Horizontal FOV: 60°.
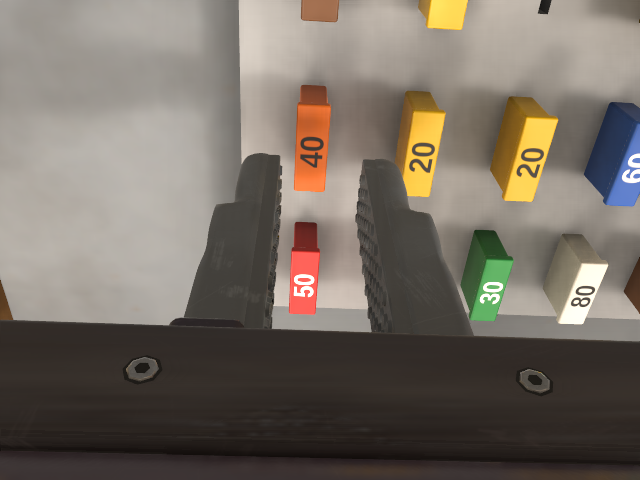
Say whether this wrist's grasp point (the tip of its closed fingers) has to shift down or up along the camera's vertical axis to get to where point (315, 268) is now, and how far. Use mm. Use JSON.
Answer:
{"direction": "down", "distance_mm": 26}

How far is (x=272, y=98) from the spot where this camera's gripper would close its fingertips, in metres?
0.05

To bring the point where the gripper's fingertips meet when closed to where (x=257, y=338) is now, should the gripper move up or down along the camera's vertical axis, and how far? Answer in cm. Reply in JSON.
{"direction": "down", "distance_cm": 2.9}

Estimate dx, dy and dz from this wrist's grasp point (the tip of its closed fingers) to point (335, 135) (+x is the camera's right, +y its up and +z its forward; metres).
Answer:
(0.006, 0.022, 0.038)

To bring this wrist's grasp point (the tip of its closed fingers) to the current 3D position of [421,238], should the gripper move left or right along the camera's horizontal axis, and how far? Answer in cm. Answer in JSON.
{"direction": "right", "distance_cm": 2.3}

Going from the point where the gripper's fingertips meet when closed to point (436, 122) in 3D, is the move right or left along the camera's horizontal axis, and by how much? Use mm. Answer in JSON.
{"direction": "right", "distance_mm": 37}

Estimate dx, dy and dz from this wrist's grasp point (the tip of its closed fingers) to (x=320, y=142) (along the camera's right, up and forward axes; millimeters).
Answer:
(0, 16, 15)

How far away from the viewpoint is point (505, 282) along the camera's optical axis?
212 mm

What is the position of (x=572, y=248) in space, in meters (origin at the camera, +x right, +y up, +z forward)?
(0.098, -0.003, 0.217)

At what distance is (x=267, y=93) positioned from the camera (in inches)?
7.56

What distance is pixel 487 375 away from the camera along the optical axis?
0.07 meters

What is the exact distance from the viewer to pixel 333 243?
227mm

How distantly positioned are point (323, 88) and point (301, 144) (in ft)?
0.08

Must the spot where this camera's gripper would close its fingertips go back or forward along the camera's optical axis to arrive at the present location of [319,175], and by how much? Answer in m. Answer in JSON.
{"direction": "forward", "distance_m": 0.022}

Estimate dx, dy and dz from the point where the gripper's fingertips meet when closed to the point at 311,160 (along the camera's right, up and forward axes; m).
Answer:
(-0.003, 0.010, 0.019)

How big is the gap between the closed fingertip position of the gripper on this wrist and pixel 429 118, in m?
0.04

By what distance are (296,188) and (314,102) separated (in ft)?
0.10

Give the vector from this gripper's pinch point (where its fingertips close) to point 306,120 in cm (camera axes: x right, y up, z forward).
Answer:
(-0.4, 2.2, 1.1)

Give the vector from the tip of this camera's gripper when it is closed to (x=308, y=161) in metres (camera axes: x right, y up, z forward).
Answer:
(-0.004, 0.010, 0.019)
